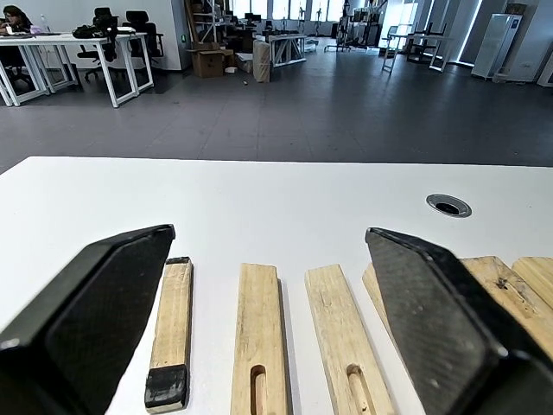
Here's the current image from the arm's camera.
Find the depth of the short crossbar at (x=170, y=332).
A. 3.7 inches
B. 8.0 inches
B

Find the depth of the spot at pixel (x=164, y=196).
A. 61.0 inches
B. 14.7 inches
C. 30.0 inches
B

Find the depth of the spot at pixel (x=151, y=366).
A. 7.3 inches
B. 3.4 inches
A

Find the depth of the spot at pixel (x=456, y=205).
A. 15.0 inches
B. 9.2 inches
A

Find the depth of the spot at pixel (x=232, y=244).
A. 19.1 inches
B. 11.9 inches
B

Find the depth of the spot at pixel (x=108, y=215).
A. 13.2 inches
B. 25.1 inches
A

